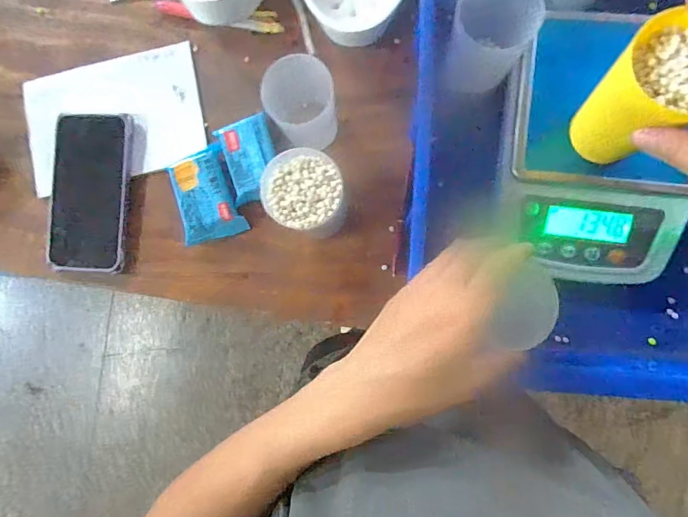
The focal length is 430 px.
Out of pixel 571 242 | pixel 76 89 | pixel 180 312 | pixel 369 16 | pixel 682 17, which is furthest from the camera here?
pixel 180 312

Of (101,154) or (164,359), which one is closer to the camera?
(101,154)

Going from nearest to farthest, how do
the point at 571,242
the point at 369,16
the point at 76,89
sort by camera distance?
the point at 571,242 → the point at 369,16 → the point at 76,89

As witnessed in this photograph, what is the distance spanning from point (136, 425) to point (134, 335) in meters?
0.282

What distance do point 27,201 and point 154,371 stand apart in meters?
1.029

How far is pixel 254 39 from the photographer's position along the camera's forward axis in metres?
0.443

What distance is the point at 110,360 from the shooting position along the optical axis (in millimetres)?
1368

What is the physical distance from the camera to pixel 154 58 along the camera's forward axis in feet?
1.473

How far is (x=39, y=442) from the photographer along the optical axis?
4.398 feet

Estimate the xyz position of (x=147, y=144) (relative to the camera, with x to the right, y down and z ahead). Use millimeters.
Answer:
(-202, -117, 440)

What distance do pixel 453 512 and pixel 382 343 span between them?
9.4 centimetres

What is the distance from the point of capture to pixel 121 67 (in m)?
0.451

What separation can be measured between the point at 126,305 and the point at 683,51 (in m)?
1.455

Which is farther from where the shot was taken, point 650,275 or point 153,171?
point 153,171

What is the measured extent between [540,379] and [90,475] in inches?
58.39

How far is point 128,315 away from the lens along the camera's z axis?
1359mm

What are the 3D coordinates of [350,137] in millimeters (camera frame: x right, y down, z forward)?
(7, -123, 434)

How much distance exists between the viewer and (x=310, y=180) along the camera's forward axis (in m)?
0.335

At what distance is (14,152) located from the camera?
47.0cm

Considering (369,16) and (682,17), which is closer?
(682,17)

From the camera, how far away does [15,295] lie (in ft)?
4.747

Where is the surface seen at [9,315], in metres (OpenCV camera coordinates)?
(-1.142, 0.195, 1.460)

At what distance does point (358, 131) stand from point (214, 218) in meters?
0.168
